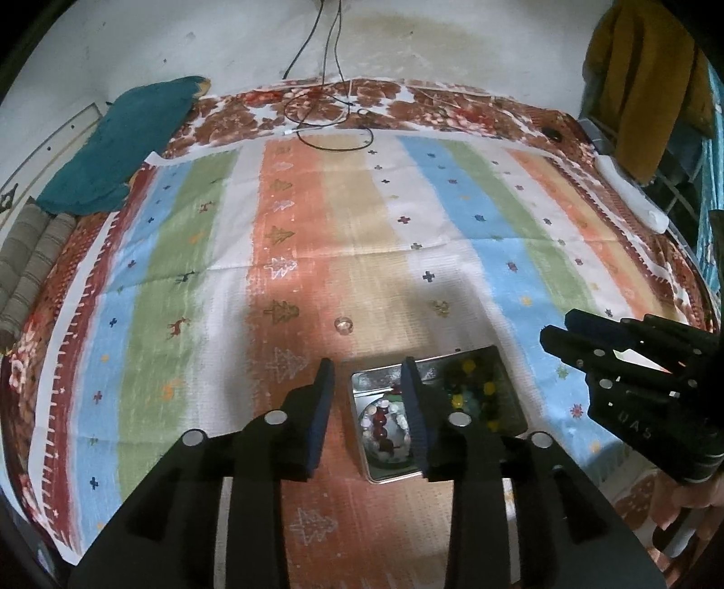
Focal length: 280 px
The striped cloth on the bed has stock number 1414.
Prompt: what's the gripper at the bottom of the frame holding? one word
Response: Nothing

Prompt: Tell me which of the open metal tin near (x=470, y=352) and the point at (x=515, y=95) sits nearer to the lens. Tell me briefly.
Response: Should be the open metal tin near (x=470, y=352).

Prompt: I'd like the distance from the camera to the point at (x=500, y=447). Tell me briefly.
Response: Approximately 64 millimetres.

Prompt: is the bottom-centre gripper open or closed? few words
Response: Open, fingers apart

Prompt: Less than 870 millimetres from the camera: is that where the point at (x=388, y=178) is? True or false?
Response: true

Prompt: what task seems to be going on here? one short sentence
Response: Someone seems to be sorting jewelry into a metal tray using hand-held grippers.

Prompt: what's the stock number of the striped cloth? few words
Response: Stock number 1414

